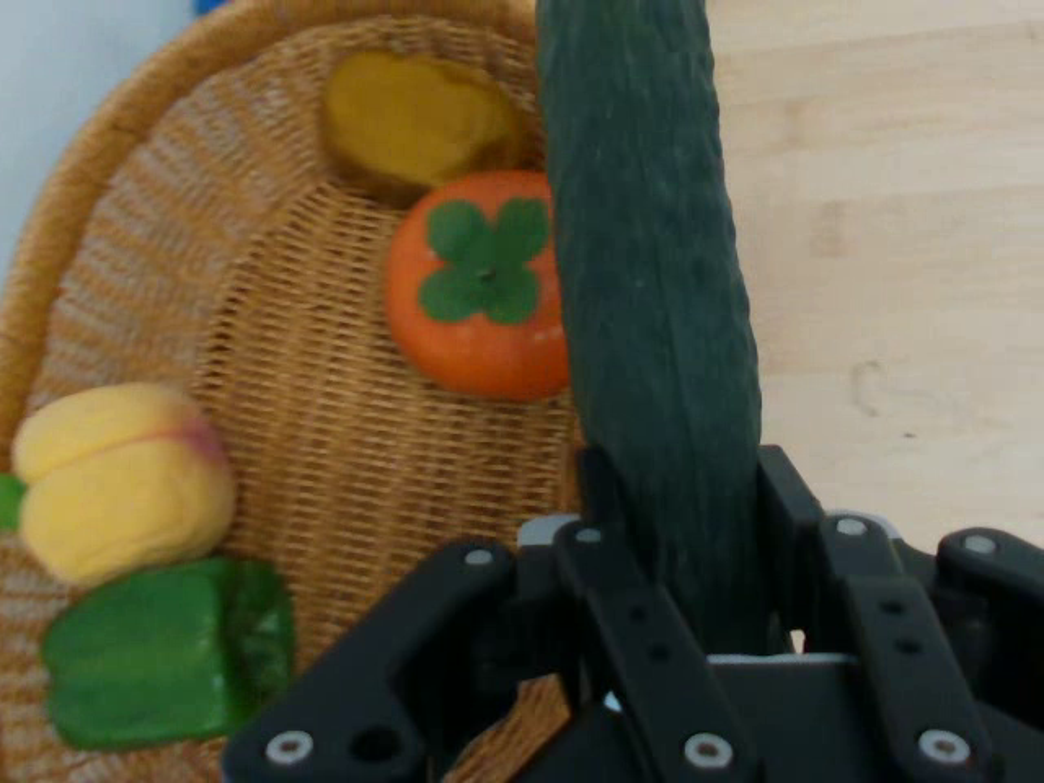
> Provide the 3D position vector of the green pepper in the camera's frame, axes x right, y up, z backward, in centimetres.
-12.5, -9.0, -33.8
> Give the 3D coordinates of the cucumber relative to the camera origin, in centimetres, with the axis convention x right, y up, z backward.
2.3, 1.1, -17.8
